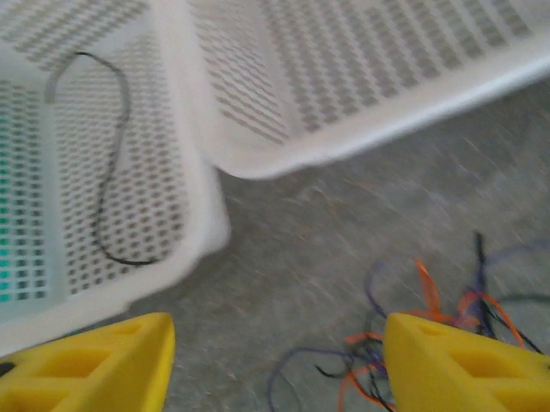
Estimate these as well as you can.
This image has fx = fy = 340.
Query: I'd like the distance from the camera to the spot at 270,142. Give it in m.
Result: approximately 0.228 metres
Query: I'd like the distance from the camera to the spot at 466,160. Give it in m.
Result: approximately 0.232 metres
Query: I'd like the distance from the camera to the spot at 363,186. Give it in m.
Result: approximately 0.253 metres
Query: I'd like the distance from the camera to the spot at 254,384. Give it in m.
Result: approximately 0.247 metres
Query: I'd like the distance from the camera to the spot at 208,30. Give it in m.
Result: approximately 0.226 metres
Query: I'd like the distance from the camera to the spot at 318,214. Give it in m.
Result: approximately 0.260 metres
